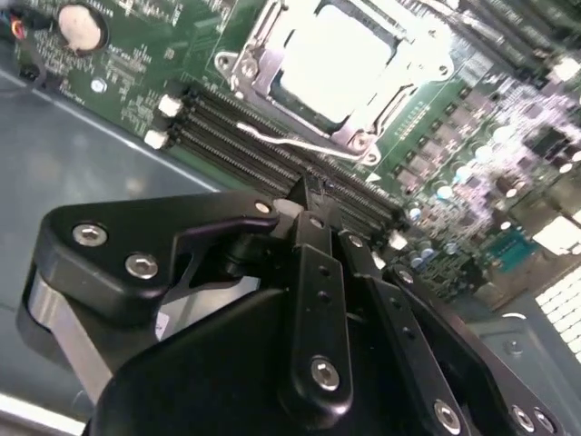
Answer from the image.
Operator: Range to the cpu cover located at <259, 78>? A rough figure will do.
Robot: 18 centimeters
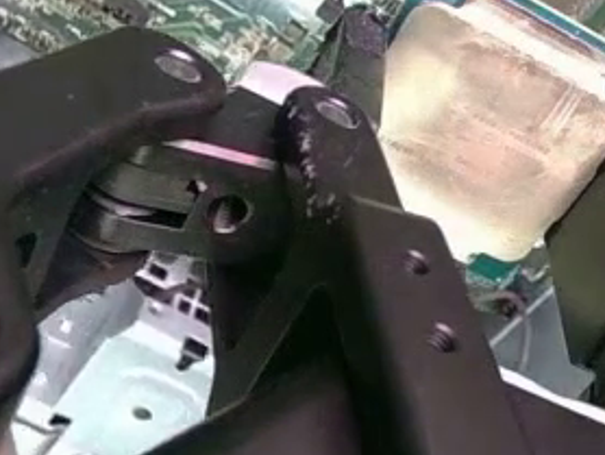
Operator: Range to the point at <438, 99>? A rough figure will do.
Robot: 14 centimeters
